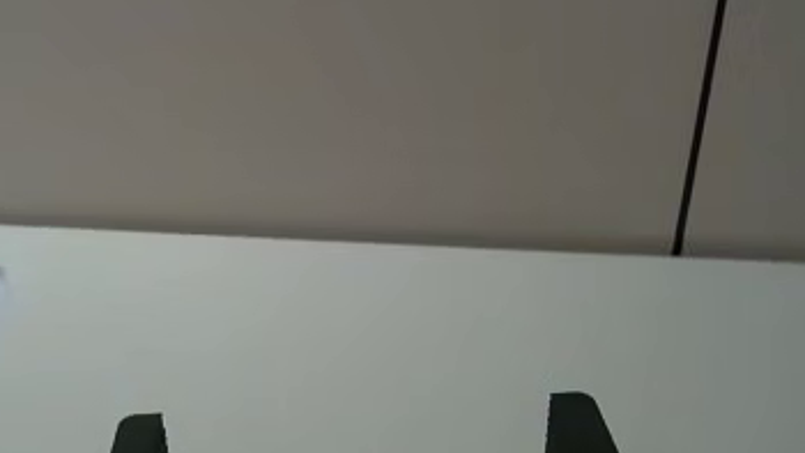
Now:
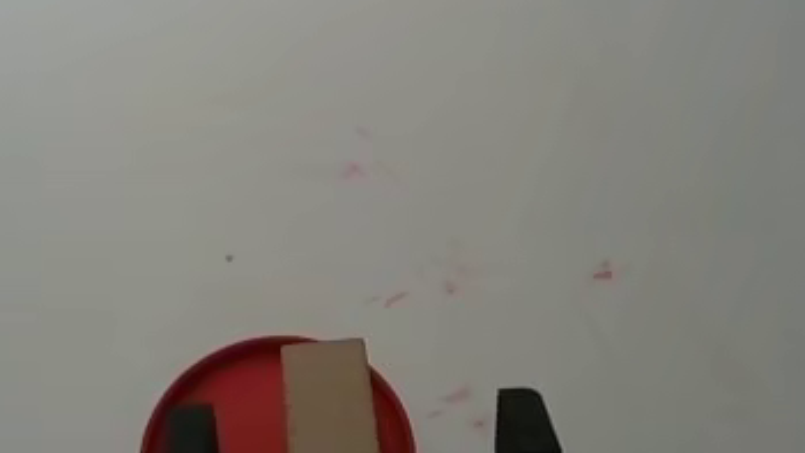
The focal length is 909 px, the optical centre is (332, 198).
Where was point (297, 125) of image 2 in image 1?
out of view
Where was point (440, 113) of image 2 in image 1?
out of view
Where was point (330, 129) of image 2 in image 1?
out of view
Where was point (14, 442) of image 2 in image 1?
out of view
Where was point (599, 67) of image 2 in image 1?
hidden
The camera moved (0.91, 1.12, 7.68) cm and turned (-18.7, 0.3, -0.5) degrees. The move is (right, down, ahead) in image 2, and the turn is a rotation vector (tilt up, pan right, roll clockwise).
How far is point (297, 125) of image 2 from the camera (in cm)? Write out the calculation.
In image 1: out of view, so can't triangulate
Estimated depth ≈ 29.8 cm
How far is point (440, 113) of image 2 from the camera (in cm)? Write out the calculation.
In image 1: out of view, so can't triangulate
Estimated depth ≈ 30.1 cm
